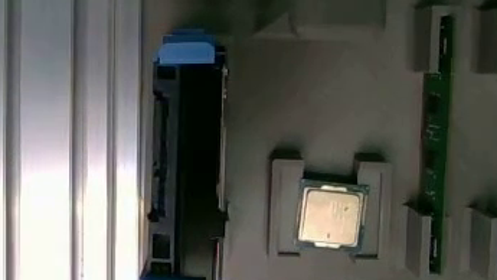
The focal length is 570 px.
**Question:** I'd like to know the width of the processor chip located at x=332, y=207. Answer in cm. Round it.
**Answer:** 3cm.

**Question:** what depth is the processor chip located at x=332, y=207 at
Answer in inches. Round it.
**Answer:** 12in.

